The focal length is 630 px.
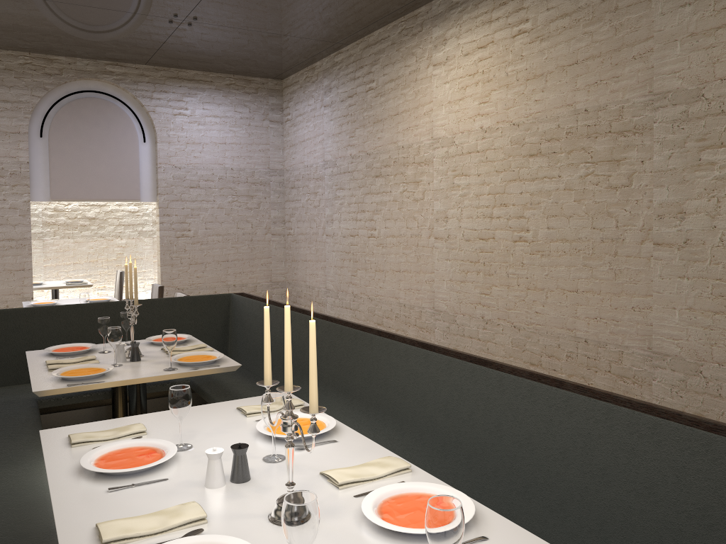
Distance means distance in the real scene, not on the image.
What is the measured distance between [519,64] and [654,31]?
130 centimetres

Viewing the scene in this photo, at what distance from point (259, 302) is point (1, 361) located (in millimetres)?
1883

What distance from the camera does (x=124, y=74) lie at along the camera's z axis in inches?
345

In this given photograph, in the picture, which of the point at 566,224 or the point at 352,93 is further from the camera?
the point at 352,93

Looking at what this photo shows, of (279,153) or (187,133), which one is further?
(279,153)

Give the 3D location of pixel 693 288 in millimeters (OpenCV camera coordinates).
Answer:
(2153, 280, 4097)

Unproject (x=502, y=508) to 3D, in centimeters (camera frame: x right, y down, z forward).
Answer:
(54, 101, 242)

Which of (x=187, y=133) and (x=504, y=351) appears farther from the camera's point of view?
(x=187, y=133)

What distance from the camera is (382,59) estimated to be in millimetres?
7325

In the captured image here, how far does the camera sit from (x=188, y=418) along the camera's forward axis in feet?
8.86

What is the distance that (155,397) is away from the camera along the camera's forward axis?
4.73 metres

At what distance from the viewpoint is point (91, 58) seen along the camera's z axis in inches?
334

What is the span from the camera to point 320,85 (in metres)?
8.75

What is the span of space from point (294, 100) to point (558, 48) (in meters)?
5.26

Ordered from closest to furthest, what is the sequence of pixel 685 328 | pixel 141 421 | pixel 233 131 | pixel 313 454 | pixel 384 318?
pixel 313 454 < pixel 141 421 < pixel 685 328 < pixel 384 318 < pixel 233 131

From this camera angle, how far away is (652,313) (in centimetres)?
436

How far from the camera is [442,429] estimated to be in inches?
109

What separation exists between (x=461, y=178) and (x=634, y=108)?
1978mm

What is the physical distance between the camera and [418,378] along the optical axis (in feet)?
9.66

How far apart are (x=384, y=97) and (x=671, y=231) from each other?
12.9 ft

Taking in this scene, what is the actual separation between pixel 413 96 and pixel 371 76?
98cm

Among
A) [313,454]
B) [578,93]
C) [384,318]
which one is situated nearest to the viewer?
[313,454]

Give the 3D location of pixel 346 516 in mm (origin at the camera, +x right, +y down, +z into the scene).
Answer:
(-47, 770, 1784)
